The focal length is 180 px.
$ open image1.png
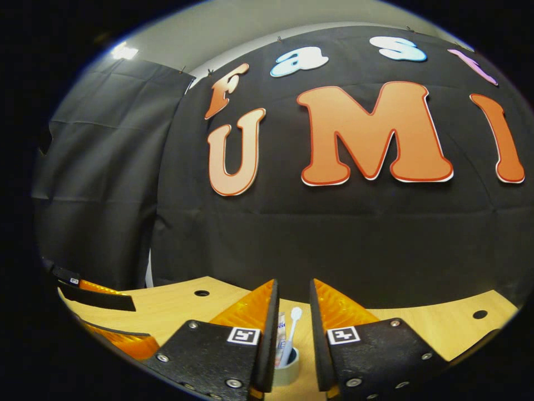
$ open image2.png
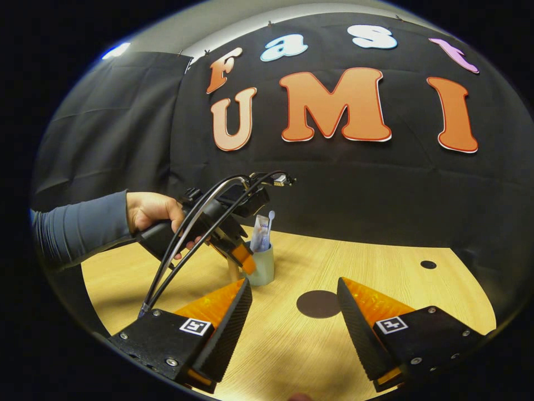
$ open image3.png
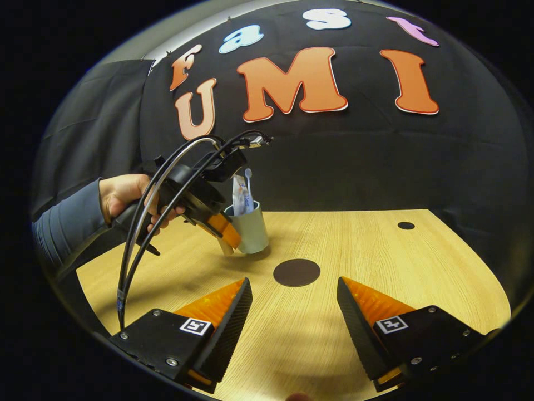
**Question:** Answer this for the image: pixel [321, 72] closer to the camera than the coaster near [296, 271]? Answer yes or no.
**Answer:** No.

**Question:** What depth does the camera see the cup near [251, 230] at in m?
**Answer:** 0.343 metres.

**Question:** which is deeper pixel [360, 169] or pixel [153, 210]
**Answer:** Pixel [360, 169].

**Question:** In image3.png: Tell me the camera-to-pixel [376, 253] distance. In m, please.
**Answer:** 0.307 metres.

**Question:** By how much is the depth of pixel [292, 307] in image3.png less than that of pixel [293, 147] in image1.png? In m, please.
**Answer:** 0.203 metres.

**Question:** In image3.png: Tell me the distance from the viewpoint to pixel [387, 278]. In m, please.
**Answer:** 0.225 metres.

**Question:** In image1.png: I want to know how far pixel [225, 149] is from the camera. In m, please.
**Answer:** 0.567 metres.

